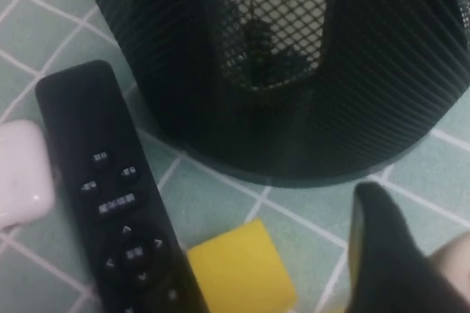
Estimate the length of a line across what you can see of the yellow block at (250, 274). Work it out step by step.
Real size ≈ 3.7 cm
Endpoints: (204, 296), (281, 261)
Apparent size = √((281 − 204)² + (296 − 261)²) = 85 px
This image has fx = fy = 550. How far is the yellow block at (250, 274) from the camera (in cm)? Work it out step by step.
Distance = focal length × real size ÷ apparent size = 550 × 3.7 ÷ 85 = 23.9 cm
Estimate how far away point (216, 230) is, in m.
0.28
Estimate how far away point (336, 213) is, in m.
0.29
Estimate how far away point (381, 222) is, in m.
0.10
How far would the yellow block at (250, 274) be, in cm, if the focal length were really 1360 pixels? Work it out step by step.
Distance = focal length × real size ÷ apparent size = 1360 × 3.7 ÷ 85 = 59.2 cm
